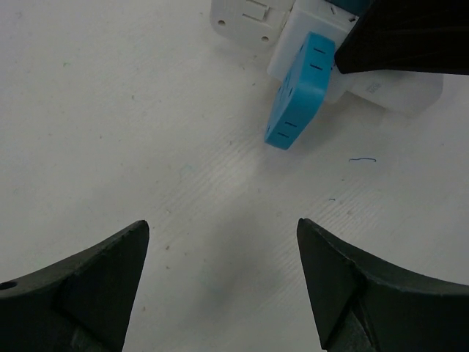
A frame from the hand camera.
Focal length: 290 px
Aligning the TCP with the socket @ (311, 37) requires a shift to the right.
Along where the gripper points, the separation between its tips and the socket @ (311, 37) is 9 centimeters.
